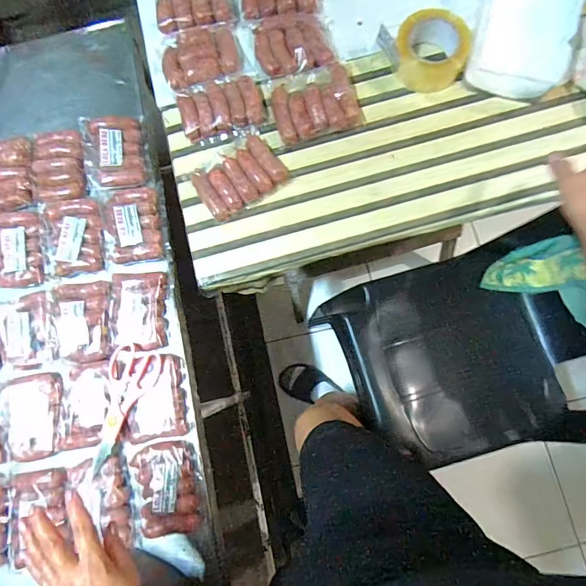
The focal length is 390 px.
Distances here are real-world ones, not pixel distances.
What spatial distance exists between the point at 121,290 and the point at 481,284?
68.0 centimetres

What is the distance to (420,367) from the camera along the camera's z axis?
0.77 m

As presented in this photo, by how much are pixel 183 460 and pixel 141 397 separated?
0.12m

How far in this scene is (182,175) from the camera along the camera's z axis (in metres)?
0.63

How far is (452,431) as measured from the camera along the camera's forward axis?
0.74m

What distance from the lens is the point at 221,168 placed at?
611 mm

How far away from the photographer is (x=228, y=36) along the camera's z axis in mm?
664

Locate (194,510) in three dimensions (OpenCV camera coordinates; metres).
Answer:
(-0.147, 0.326, 0.592)

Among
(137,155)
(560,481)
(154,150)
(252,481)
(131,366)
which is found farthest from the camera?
(560,481)

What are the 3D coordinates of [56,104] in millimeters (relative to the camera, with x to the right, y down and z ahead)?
(-443, -355, 740)

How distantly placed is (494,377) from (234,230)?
1.862ft

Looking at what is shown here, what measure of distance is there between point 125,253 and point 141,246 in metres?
0.03

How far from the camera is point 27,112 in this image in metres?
0.73

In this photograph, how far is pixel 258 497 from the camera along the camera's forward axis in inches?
41.30

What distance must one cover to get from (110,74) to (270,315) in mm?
790

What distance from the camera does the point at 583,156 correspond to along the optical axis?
0.50m

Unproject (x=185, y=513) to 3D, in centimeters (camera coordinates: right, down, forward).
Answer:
(-15.9, 32.6, 58.4)

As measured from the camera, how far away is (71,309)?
0.63 m

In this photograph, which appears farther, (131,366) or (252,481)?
(252,481)

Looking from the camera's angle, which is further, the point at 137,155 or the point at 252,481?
the point at 252,481

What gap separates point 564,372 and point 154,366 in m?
0.74

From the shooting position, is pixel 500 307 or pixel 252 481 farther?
pixel 252 481

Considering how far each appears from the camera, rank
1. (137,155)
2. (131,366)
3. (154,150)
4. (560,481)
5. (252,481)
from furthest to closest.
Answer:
(560,481)
(252,481)
(154,150)
(137,155)
(131,366)
